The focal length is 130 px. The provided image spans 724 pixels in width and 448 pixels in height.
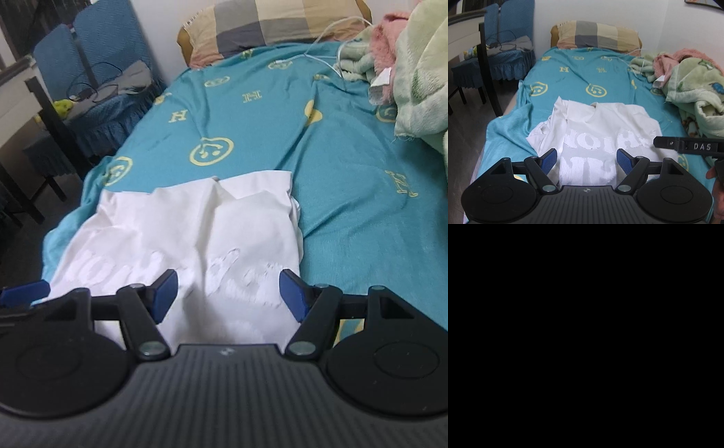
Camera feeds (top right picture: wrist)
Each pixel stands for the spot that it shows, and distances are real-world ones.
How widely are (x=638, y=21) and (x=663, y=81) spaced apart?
95.9cm

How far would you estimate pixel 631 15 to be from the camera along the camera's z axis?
895 millimetres

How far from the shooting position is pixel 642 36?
105.2cm

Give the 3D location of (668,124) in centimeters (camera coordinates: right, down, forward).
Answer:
(27.4, 1.2, 37.8)

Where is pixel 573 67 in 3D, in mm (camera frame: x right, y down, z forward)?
(-68, -242, 557)

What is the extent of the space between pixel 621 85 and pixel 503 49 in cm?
90.7

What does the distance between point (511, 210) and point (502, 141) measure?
0.27 metres

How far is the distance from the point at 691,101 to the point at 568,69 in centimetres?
51.4

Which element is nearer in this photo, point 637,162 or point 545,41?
point 637,162

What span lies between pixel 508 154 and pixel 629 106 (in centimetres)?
32.3

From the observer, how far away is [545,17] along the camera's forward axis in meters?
0.87

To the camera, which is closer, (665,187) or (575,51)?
(665,187)

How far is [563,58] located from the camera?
0.64 meters

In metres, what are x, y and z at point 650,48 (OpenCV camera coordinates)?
(0.691, -0.796, 1.141)

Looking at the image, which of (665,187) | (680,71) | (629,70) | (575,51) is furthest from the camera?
(575,51)

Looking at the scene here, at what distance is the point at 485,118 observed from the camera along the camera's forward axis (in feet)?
2.65

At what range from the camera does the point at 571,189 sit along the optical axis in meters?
0.06

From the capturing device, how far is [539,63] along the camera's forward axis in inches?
24.27

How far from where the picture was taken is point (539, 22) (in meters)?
0.90

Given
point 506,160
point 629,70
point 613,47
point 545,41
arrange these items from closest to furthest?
point 506,160 → point 629,70 → point 613,47 → point 545,41

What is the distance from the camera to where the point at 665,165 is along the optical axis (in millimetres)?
78

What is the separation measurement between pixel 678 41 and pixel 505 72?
150.8cm

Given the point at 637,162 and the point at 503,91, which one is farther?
the point at 503,91
